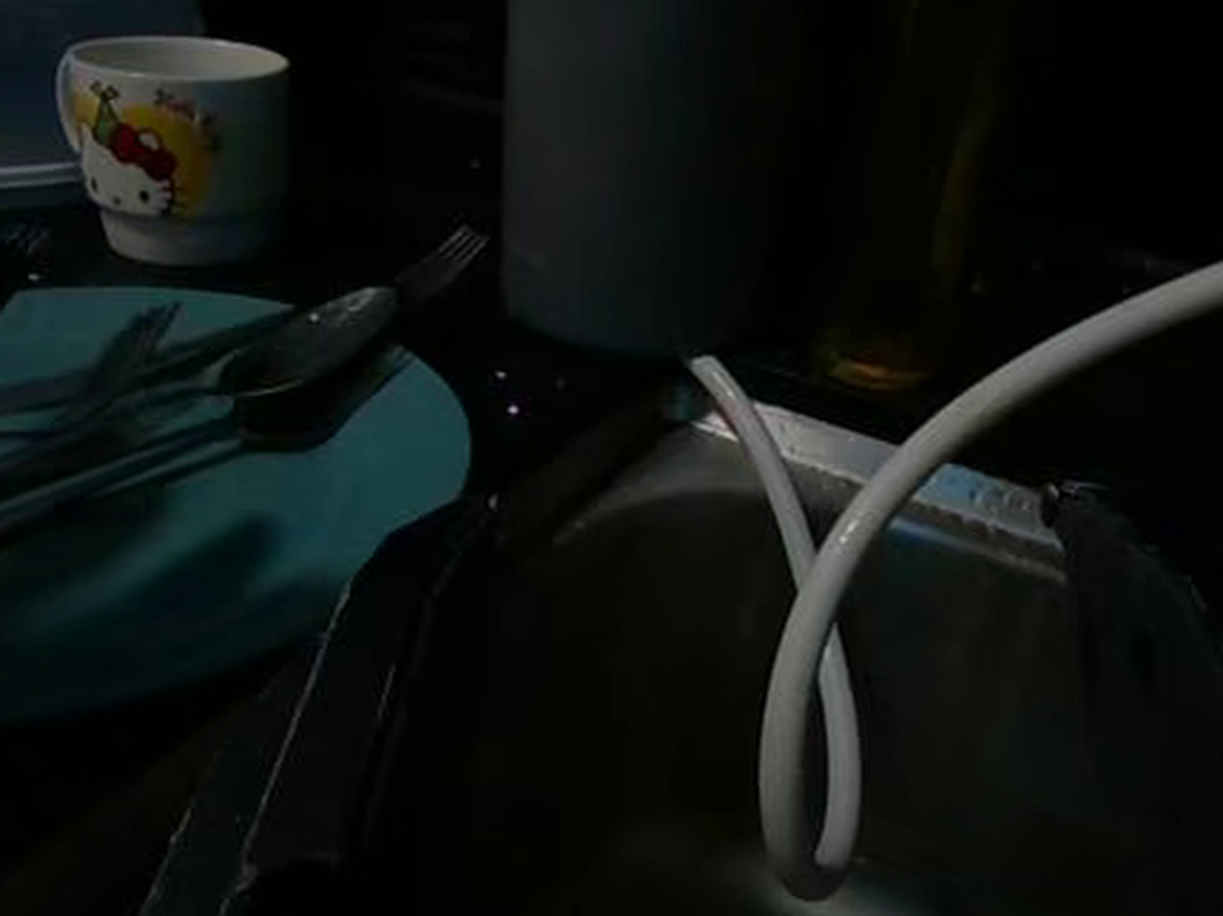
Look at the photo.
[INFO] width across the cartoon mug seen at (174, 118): 8 centimetres
